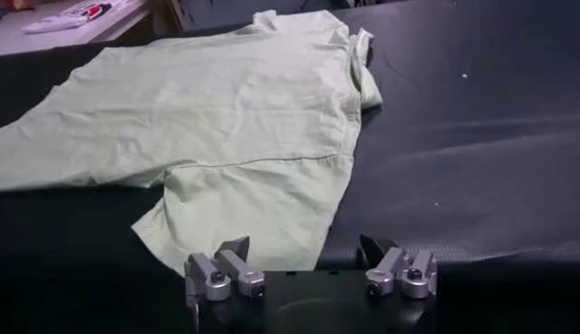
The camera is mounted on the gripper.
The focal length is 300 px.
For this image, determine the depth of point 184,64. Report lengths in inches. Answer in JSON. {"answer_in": 21.3}
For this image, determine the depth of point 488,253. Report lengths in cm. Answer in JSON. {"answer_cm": 21.6}
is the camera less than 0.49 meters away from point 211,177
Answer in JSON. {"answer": true}
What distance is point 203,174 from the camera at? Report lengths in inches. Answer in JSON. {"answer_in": 12.0}
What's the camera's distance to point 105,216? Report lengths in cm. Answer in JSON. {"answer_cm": 29.9}
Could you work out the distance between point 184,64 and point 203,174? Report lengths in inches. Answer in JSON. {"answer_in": 12.8}
